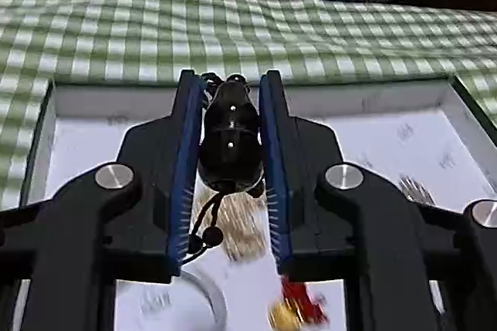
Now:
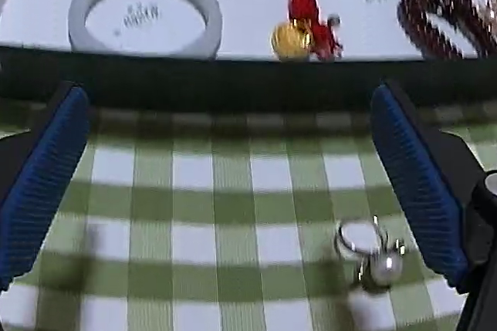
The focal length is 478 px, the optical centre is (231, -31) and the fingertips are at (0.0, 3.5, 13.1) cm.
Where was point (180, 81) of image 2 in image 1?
out of view
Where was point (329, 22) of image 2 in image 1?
[316, 300]
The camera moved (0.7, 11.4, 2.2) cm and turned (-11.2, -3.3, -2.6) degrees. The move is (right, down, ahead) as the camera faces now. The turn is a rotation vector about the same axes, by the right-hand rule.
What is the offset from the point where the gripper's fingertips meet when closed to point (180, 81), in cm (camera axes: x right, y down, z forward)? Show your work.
Same point in image 1: out of view, so can't triangulate
Estimated depth ≈ 16.6 cm
Right of the camera = (x - centre x) × depth / focal length = (180 - 231) × 16.6 / 478 = -1.8 cm
Down from the camera = (y - centre y) × depth / focal length = (81 - (-31)) × 16.6 / 478 = 3.9 cm
Offset = (right, down, depth) - fingertips = (-1.8, 3.9, 16.6) - (0.0, 3.5, 13.1) = (-1.8, 0.4, 3.5) cm
Between the fingers? no
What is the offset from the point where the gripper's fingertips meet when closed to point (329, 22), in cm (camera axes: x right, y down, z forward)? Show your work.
Same point in image 1: (316, 300)
Lens distortion: too large to triangulate
Estimated depth ≈ 21.6 cm
Right of the camera = (x - centre x) × depth / focal length = (329 - 231) × 21.6 / 478 = 4.4 cm
Down from the camera = (y - centre y) × depth / focal length = (22 - (-31)) × 21.6 / 478 = 2.4 cm
Offset = (right, down, depth) - fingertips = (4.4, 2.4, 21.6) - (0.0, 3.5, 13.1) = (4.4, -1.1, 8.5) cm
Between the fingers? no
